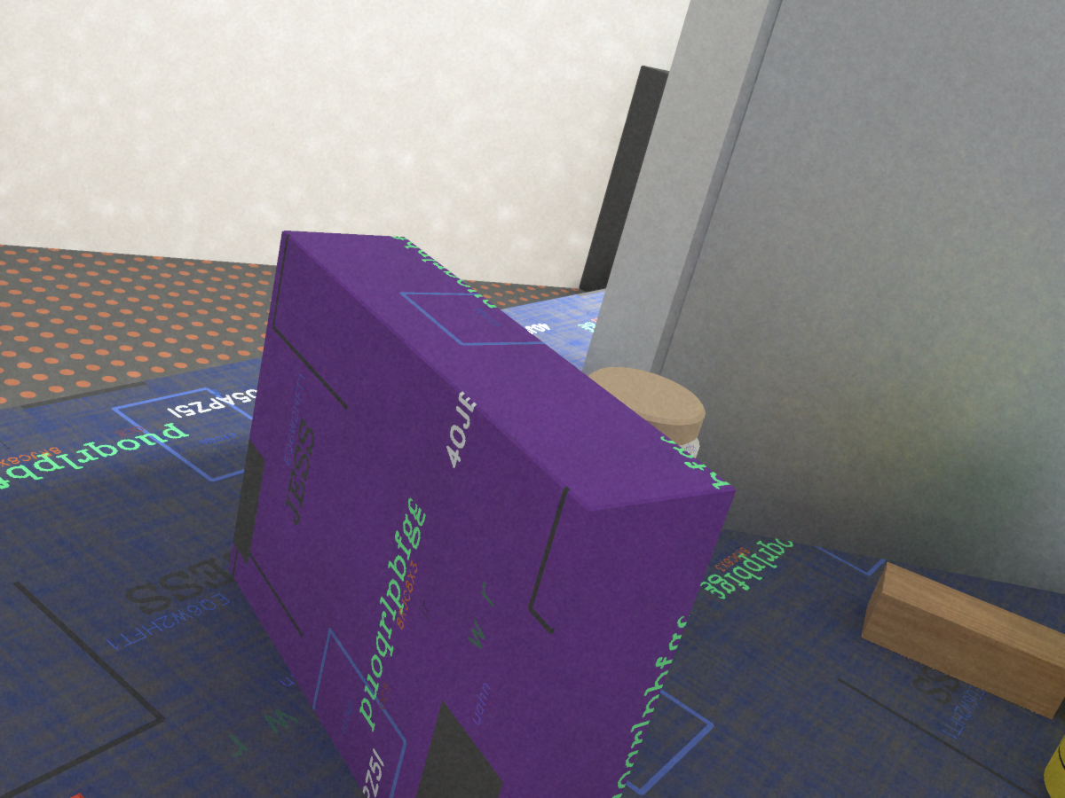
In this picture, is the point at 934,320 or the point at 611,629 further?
the point at 934,320

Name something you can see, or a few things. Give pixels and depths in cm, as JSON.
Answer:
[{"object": "block", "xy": [967, 639], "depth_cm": 55.5}]

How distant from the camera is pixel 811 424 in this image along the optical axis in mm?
627

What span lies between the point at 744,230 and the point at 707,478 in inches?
11.53

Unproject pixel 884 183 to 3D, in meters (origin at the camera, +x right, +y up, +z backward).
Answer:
(0.190, 0.117, -0.568)

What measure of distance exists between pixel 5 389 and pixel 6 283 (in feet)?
1.770

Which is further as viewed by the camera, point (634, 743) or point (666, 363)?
point (666, 363)

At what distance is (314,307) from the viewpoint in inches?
15.97

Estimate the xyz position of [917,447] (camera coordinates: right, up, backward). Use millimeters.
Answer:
(234, -29, -638)

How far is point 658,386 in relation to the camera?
21.27 inches

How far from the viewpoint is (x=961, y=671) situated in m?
0.562

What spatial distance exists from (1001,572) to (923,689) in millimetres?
171

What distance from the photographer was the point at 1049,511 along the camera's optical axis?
0.662 meters

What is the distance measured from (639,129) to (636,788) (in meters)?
2.997

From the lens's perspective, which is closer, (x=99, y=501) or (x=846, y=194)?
(x=99, y=501)

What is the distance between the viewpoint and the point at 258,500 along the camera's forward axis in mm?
459

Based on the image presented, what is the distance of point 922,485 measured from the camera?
64.9 cm

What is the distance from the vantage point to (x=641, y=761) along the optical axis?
0.445 metres
